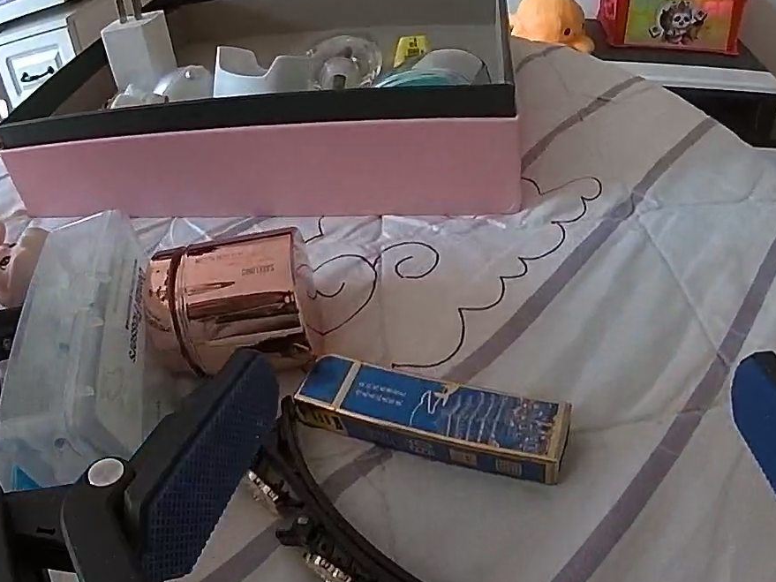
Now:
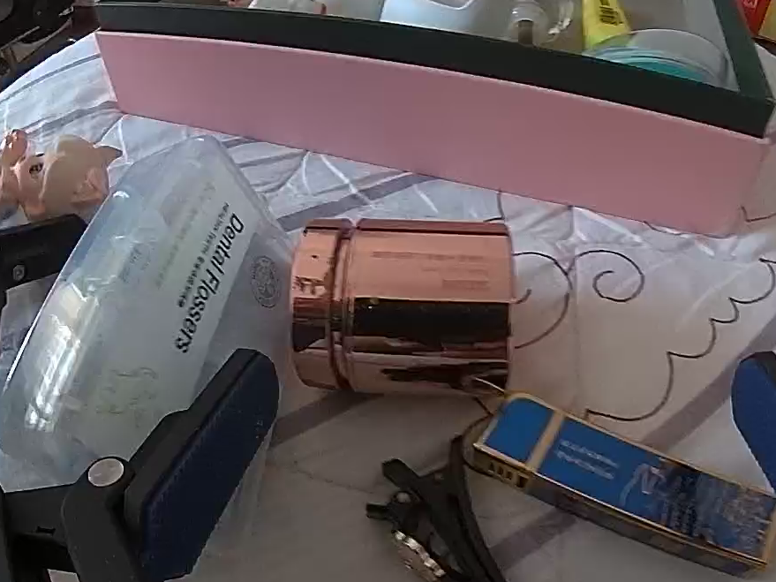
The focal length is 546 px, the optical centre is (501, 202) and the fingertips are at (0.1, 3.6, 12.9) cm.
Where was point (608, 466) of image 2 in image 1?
[397, 396]
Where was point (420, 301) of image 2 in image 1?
[232, 296]
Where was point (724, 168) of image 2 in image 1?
[489, 150]
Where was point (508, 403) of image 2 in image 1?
[316, 362]
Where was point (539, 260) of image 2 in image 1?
[351, 260]
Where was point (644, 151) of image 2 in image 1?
[419, 153]
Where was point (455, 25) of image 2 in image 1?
[260, 89]
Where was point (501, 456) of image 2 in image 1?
[312, 401]
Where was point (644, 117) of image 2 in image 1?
[411, 126]
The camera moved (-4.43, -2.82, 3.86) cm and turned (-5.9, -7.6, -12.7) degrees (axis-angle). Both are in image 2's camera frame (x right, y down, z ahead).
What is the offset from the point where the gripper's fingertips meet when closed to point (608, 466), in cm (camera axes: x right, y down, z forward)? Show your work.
Same point in image 1: (397, 396)
Lens distortion: too large to triangulate
Depth by eye ≈ 11.6 cm
Right of the camera ≈ 2.5 cm
Down from the camera ≈ 6.2 cm
From the fingertips = (right, down, depth) - fingertips = (2.5, 6.2, 11.6) - (0.1, 3.6, 12.9) = (2.4, 2.6, -1.3) cm
Between the fingers? no
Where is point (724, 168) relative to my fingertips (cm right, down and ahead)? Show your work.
Same point in image 1: (489, 150)
Lens distortion: too large to triangulate
Depth by eye ≈ 17.2 cm
Right of the camera ≈ 7.5 cm
Down from the camera ≈ -1.1 cm
From the fingertips = (right, down, depth) - fingertips = (7.5, -1.1, 17.2) - (0.1, 3.6, 12.9) = (7.4, -4.7, 4.3) cm
Between the fingers? no
